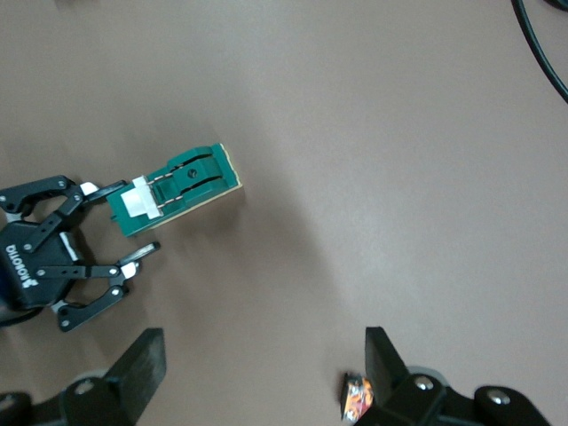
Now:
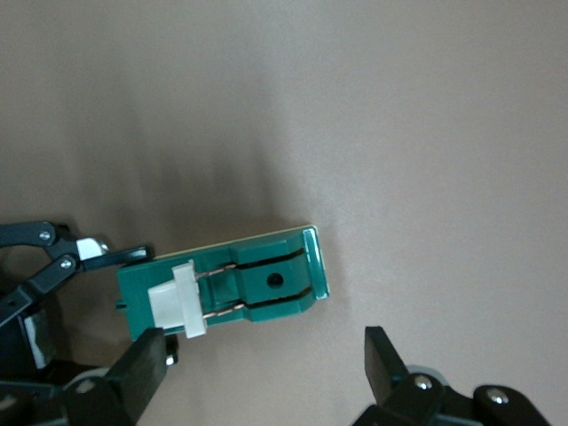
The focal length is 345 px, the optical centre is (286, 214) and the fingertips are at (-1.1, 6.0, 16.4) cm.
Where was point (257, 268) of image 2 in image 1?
[181, 169]
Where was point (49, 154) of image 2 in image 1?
[56, 142]
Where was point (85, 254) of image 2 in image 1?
[87, 191]
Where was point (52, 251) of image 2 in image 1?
[67, 193]
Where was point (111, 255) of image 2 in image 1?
[102, 189]
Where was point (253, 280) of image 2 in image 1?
[180, 177]
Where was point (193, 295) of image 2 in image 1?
[146, 192]
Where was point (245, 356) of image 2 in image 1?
[202, 242]
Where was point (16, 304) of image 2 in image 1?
[53, 222]
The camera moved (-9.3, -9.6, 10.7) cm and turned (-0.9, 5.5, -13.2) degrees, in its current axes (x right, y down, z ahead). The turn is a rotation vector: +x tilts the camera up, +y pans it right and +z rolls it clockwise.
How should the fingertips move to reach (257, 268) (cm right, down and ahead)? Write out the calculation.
Match in image 1: (181, 169)
Lens distortion: small
Corrected for the turn = (181, 169) rotated by (0.9, -5.5, 13.2) degrees = (158, 134)
Shift in y = 134 − 268 = -134 px
Pixels from centre = 134 − 214 = -80 px
Depth = (focal length × move down − pixels from centre × move ahead) / shift = (345 × (-9.6) − (-80) × 10.7) / (-134) = (-3312 − (-856)) / (-134) = -2456 / (-134) = 18.3 cm
Right of the camera = (x − centre x) × depth / focal length = (257 − 286) × 18.3 / 345 = -1.5 cm
Down from the camera = (y − centre y) × depth / focal length = (268 − 214) × 18.3 / 345 = 2.9 cm
From the fingertips = (right, down, depth) − fingertips = (-1.5, 2.9, 18.3) − (-1.1, 6.0, 16.4) = (-0.4, -3.1, 1.9) cm
Would closing now pinch that exact spot? no
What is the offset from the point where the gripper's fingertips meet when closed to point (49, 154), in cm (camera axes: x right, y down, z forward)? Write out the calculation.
Match in image 1: (56, 142)
Lens distortion: small
Corrected for the turn = (56, 142) rotated by (0.9, -5.5, 13.2) degrees = (29, 73)
Shift in y = 73 − 154 = -81 px
Pixels from centre = 73 − 214 = -141 px
Depth = (focal length × move down − pixels from centre × move ahead) / shift = (345 × (-9.6) − (-141) × 10.7) / (-81) = (-3312 − (-1508.7)) / (-81) = -1803.3 / (-81) = 22.3 cm
Right of the camera ≈ -15.6 cm
Down from the camera ≈ -3.9 cm
From the fingertips = (right, down, depth) − fingertips = (-15.6, -3.9, 22.3) − (-1.1, 6.0, 16.4) = (-14.5, -9.9, 5.9) cm
Would closing now pinch that exact spot? no
